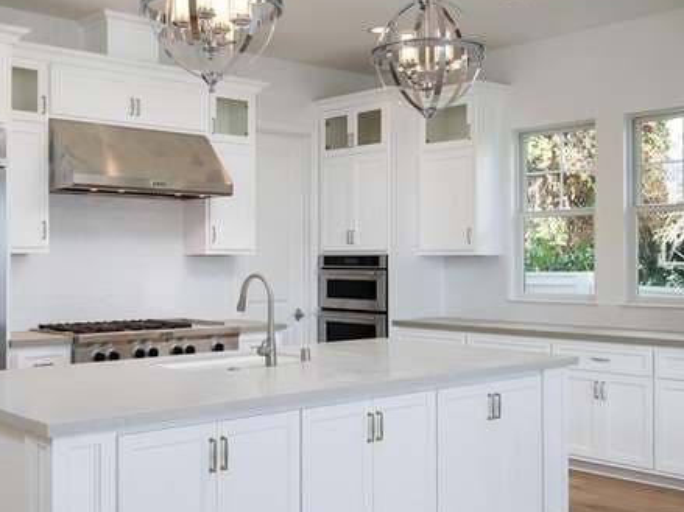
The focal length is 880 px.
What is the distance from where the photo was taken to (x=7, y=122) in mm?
4522

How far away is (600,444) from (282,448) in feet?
9.95

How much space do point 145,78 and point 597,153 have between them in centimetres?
299

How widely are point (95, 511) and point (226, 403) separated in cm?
50

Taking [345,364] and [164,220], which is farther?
[164,220]

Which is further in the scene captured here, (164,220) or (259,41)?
(164,220)

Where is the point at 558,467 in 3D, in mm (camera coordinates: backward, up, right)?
(-3959, -937, 953)

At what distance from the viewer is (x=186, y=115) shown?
5548 millimetres

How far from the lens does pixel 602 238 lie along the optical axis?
5.93m

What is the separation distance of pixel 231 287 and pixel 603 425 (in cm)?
263

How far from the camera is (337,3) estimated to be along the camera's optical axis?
17.4 ft

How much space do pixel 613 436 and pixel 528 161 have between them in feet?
7.02

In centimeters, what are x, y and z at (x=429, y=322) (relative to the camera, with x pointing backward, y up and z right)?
(-619, -47, 60)

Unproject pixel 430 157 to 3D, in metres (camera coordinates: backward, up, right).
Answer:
(-6.33, 0.70, 0.63)

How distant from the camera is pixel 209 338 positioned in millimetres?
5269

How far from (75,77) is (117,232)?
1.07 metres

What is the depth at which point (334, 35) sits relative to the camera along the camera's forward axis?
19.7ft

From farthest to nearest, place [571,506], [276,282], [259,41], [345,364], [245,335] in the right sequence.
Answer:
1. [276,282]
2. [245,335]
3. [571,506]
4. [345,364]
5. [259,41]

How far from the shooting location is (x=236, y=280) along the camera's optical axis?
20.6 feet

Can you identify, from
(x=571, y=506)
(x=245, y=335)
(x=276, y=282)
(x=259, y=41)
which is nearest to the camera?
(x=259, y=41)

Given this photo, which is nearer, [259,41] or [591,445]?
[259,41]

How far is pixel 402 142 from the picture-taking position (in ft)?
21.1

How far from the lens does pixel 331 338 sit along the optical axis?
6728 millimetres
